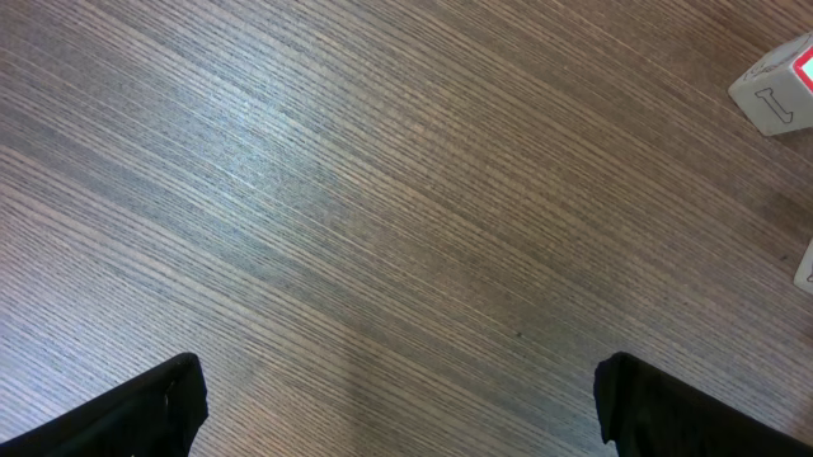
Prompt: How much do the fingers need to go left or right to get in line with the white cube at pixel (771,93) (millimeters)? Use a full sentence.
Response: The left-right offset of the white cube at pixel (771,93) with respect to the end effector is 158 millimeters to the right.

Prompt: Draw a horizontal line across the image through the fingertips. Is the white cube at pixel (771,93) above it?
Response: Yes.

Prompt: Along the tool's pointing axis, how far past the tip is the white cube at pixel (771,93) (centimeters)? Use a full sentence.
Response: The forward offset of the white cube at pixel (771,93) from the gripper's fingertips along the gripper's axis is 11.4 centimeters.

